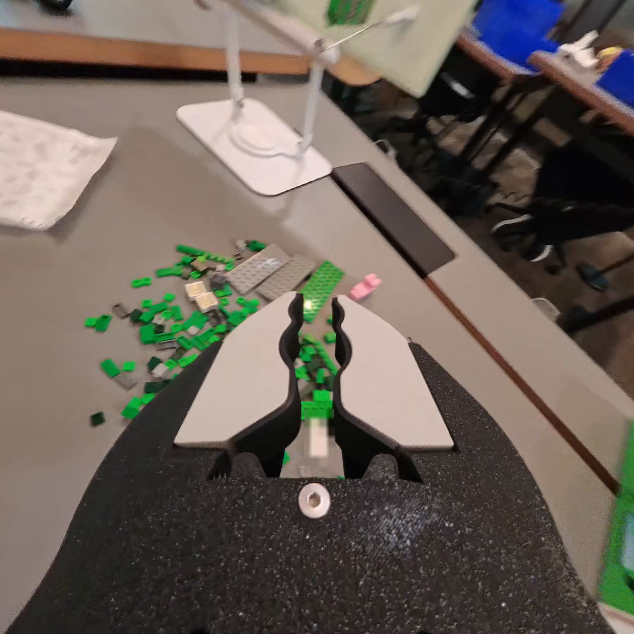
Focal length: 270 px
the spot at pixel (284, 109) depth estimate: 51.7 centimetres
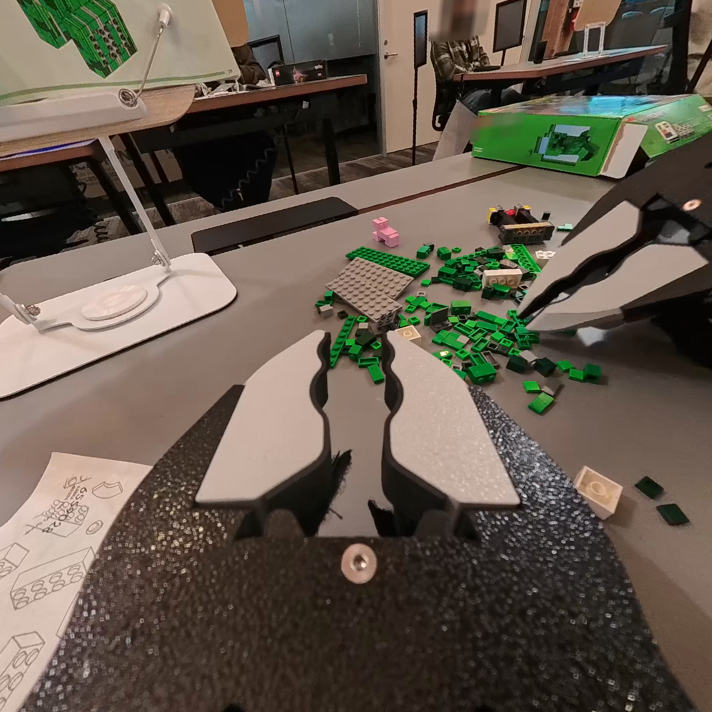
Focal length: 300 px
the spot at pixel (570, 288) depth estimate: 21.8 centimetres
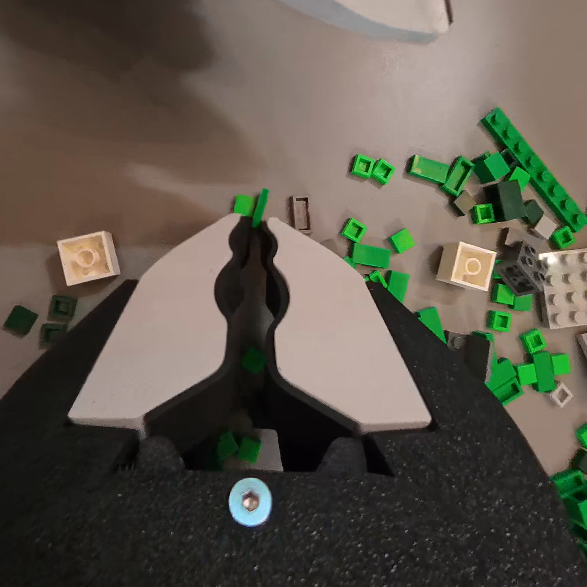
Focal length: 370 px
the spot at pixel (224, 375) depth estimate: 7.2 centimetres
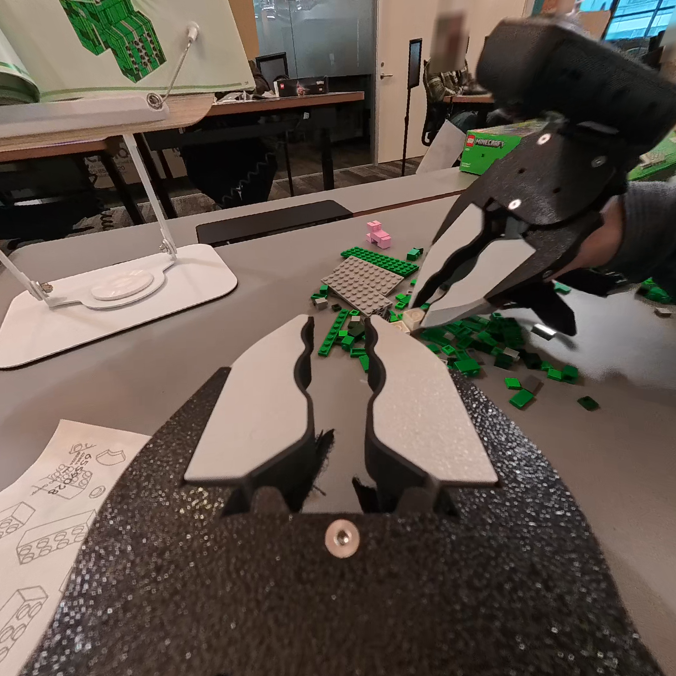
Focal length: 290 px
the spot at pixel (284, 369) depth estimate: 9.3 centimetres
